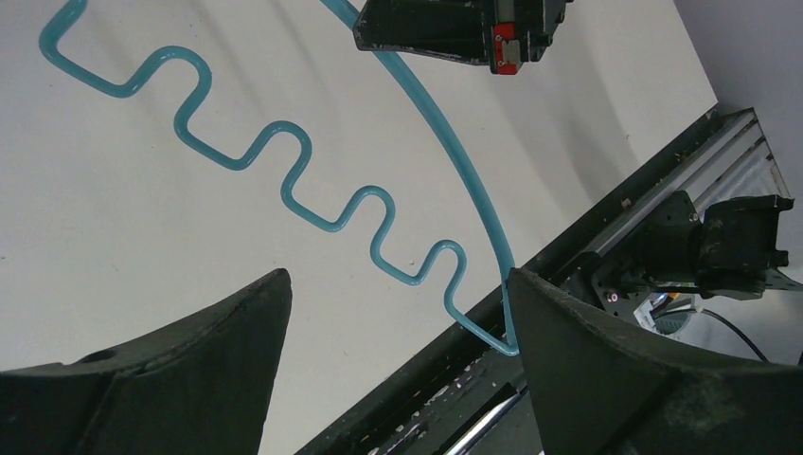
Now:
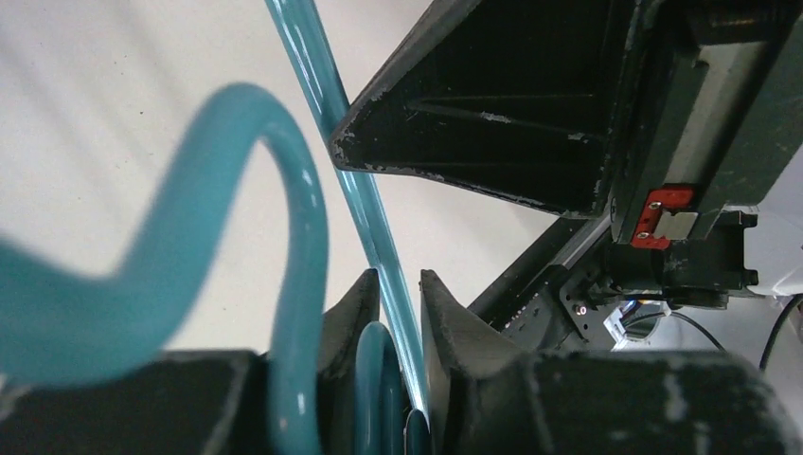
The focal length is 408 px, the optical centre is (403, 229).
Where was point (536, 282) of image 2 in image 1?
[569, 266]
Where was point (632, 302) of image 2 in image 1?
[663, 296]
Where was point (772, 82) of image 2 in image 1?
moved
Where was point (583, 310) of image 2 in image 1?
[614, 297]
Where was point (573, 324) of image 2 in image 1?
[603, 310]
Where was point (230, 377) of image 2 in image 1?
on the gripper
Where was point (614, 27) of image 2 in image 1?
moved
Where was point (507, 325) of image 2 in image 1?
hidden
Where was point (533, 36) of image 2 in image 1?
out of view
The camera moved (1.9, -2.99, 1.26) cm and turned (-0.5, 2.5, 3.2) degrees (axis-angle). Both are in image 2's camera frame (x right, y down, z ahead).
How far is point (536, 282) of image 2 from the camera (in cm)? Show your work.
In image 1: (569, 266)
Lens distortion: small
Corrected for the turn = (569, 266) rotated by (0.5, -2.5, -3.2) degrees = (550, 253)
Parallax in y = 253 - 282 = -29 px
Pixels from centre = 253 - 229 = 24 px
Depth = (focal length * move down - pixels from centre * move ahead) / parallax = (408 * (-2.99) - 24 * 1.26) / (-29) = (-1219.92 - 30.24) / (-29) = -1250.16 / (-29) = 43.1 cm
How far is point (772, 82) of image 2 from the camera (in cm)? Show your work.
In image 1: it moved, so can't triangulate
Depth ~ 6.2 cm
